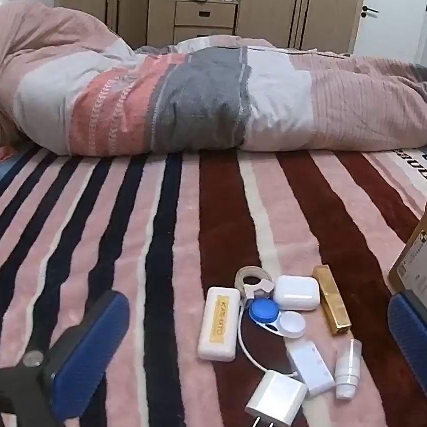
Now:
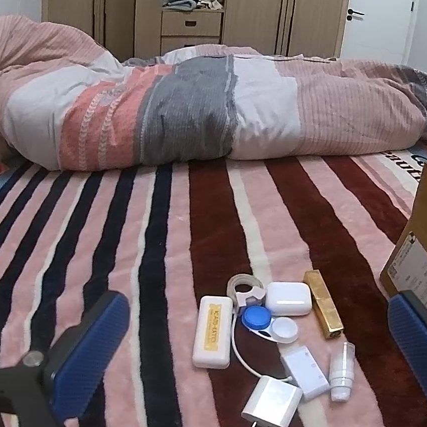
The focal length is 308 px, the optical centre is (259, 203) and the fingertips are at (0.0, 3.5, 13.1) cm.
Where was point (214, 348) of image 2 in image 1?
[220, 340]
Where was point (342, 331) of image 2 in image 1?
[349, 327]
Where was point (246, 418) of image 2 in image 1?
[250, 412]
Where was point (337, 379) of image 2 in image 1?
[343, 376]
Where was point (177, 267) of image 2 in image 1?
[185, 257]
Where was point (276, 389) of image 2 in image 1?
[281, 384]
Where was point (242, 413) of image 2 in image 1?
[246, 408]
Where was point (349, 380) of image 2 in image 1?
[354, 378]
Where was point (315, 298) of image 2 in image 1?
[324, 293]
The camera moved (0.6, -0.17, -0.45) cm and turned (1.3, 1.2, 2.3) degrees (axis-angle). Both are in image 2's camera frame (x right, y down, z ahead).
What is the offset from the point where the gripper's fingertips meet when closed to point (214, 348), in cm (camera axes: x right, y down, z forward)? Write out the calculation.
In image 1: (220, 340)
Lens distortion: too large to triangulate
Estimated depth ≈ 26.9 cm
Right of the camera ≈ -4.3 cm
Down from the camera ≈ 13.8 cm
From the fingertips = (right, down, depth) - fingertips = (-4.3, 13.8, 26.9) - (0.0, 3.5, 13.1) = (-4.3, 10.3, 13.8) cm
Between the fingers? no
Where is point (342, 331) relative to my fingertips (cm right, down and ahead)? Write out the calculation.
In image 1: (349, 327)
Lens distortion: too large to triangulate
Estimated depth ≈ 30.2 cm
Right of the camera ≈ 8.8 cm
Down from the camera ≈ 13.7 cm
From the fingertips = (right, down, depth) - fingertips = (8.8, 13.7, 30.2) - (0.0, 3.5, 13.1) = (8.8, 10.2, 17.1) cm
Between the fingers? no
